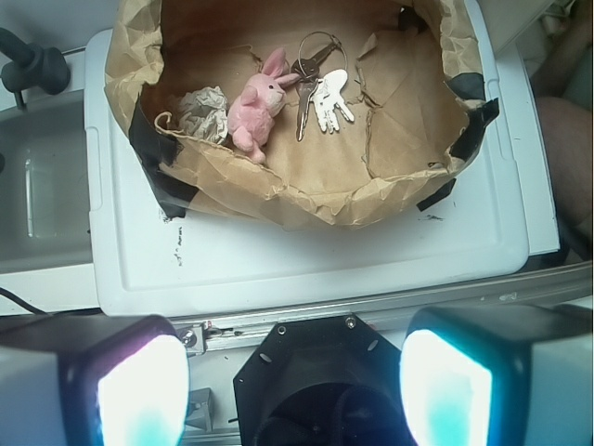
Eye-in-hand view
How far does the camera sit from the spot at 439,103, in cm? 26.7 cm.
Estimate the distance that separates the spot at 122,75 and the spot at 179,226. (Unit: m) 0.137 m.
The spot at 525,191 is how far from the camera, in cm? 28.5 cm.
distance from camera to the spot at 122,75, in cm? 18.8 cm.
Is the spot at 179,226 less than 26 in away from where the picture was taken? Yep.
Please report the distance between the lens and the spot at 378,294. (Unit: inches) 11.1 in.
